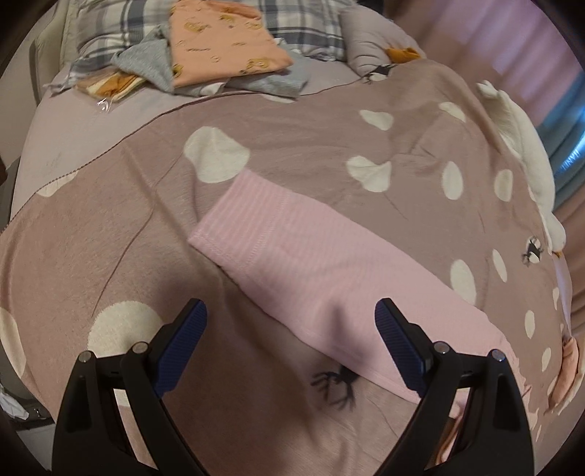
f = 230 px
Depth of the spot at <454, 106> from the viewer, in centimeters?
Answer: I'd estimate 32.0 cm.
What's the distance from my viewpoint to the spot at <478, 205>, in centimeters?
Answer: Estimated at 32.0 cm.
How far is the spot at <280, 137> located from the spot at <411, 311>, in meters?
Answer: About 0.229 m apart.
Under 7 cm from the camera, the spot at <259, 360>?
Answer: no
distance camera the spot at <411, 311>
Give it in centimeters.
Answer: Looks like 18.1 cm.
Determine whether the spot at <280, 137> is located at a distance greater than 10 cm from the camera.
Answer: yes
